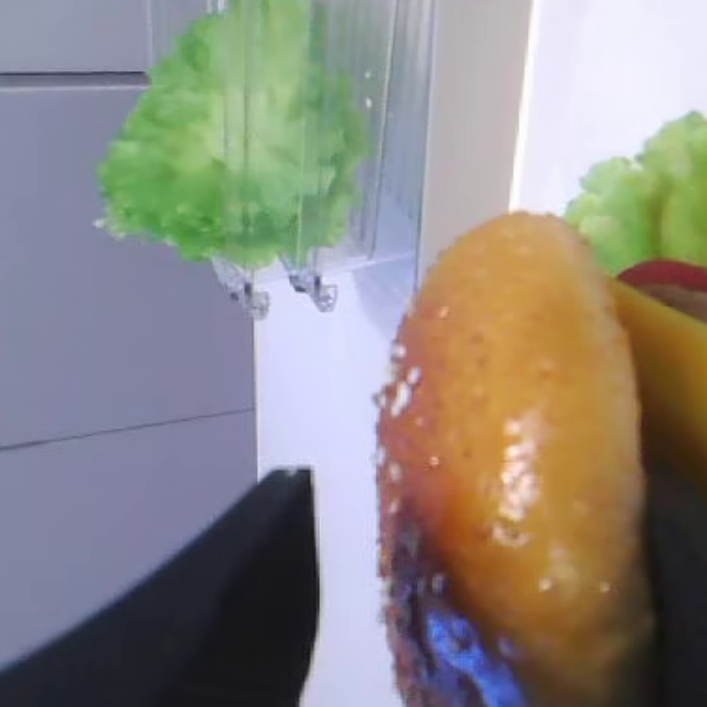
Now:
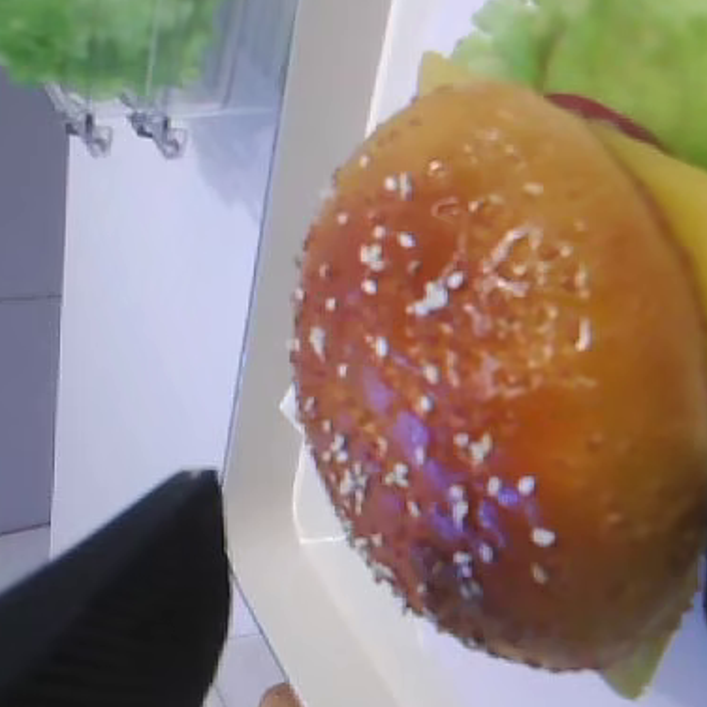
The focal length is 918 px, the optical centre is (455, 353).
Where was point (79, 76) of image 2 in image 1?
[238, 247]
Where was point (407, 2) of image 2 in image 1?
[530, 149]
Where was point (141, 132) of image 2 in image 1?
[299, 289]
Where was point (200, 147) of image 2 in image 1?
[361, 290]
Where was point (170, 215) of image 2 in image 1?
[338, 346]
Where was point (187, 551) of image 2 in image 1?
on the gripper
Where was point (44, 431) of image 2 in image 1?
hidden
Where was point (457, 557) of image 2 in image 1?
moved
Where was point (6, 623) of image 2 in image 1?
on the gripper
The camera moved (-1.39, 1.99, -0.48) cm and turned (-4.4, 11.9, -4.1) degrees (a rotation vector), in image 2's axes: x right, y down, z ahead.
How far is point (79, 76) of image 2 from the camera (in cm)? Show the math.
Same point in image 1: (238, 247)
Lens distortion: small
Corrected for the turn = (238, 247) rotated by (4.4, -11.9, 4.1) degrees = (30, 140)
Parallax in y = 140 - 76 = 64 px
Pixels from centre = 140 - 353 = -213 px
Depth = (focal length × move down - pixels from centre × move ahead) / parallax = (918 × 1.99 - (-213) × (-0.48)) / 64 = (1826.82 - 102.24) / 64 = 1724.58 / 64 = 26.9 cm
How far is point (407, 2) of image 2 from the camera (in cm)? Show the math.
Same point in image 1: (530, 149)
Lens distortion: small
Corrected for the turn = (530, 149) rotated by (4.4, -11.9, 4.1) degrees = (356, 72)
Parallax in y = 72 - 2 = 70 px
Pixels from centre = 72 - 353 = -281 px
Depth = (focal length × move down - pixels from centre × move ahead) / parallax = (918 × 1.99 - (-281) × (-0.48)) / 70 = (1826.82 - 134.88) / 70 = 1691.94 / 70 = 24.2 cm
